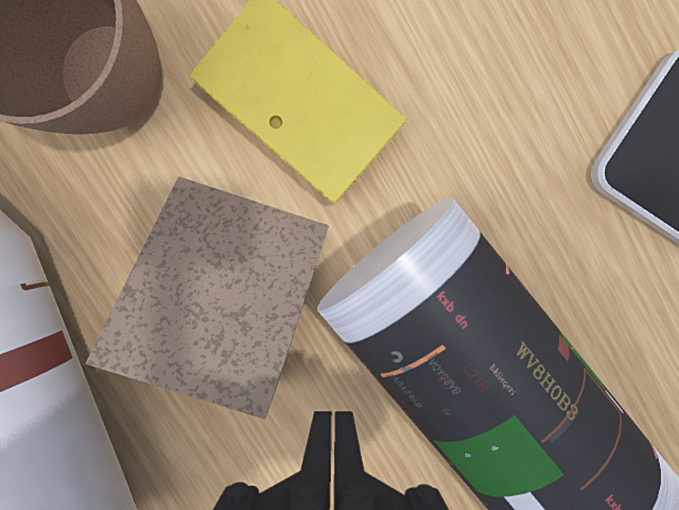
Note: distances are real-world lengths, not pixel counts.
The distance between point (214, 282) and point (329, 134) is 7.7 centimeters.
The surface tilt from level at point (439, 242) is 27 degrees.
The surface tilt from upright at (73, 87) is 90 degrees.
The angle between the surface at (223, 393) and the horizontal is 26 degrees.
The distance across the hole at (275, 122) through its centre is 0.5 centimeters.
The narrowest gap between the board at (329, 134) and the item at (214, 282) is 0.9 centimeters.
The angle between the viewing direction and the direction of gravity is 5 degrees.
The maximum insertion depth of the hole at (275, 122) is 0.5 centimeters.
